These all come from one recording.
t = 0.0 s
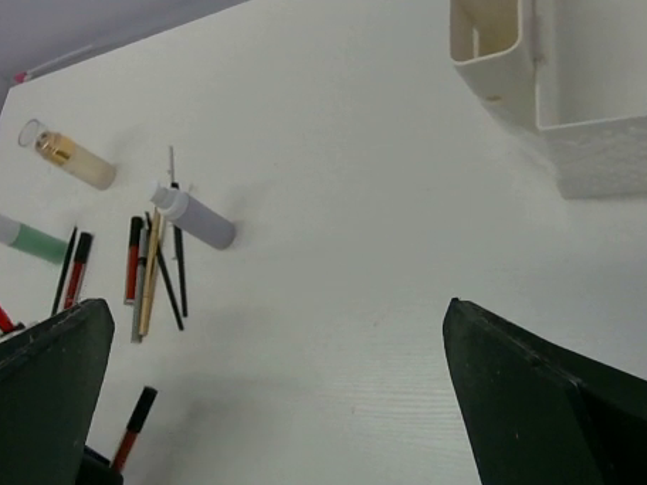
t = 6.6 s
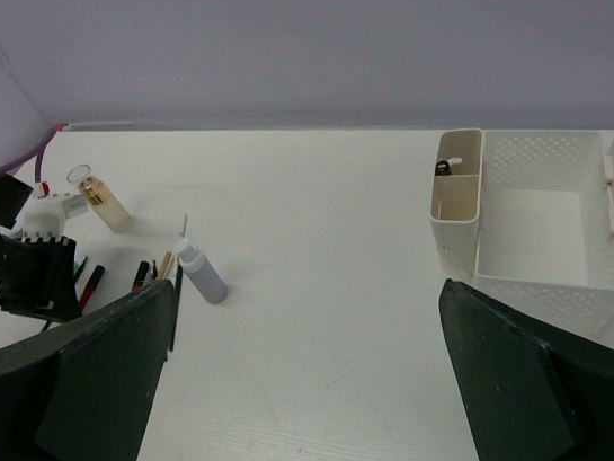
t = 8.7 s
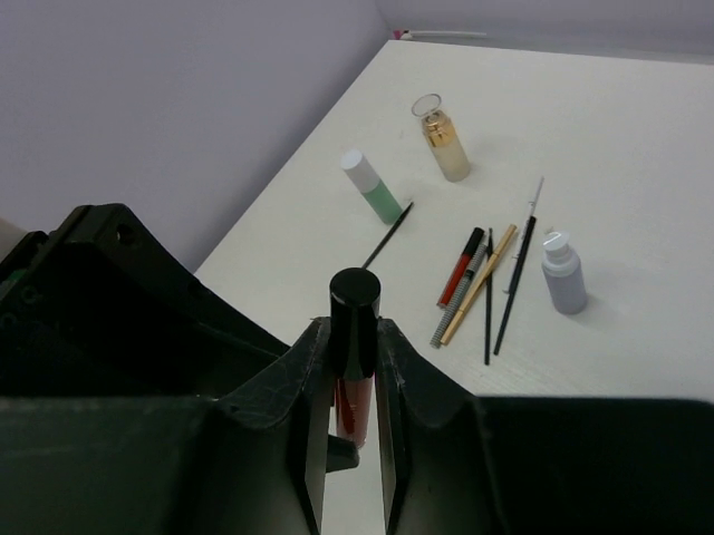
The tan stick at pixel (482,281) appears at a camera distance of 47.2 centimeters.
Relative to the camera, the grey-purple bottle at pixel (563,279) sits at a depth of 36.9 centimeters.
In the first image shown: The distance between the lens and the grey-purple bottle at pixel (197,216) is 50.9 centimeters.
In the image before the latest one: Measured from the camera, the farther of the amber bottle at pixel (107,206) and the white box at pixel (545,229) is the amber bottle.
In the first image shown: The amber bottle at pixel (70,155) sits 62.7 centimeters from the camera.
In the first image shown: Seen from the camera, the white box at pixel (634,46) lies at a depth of 43.2 centimeters.
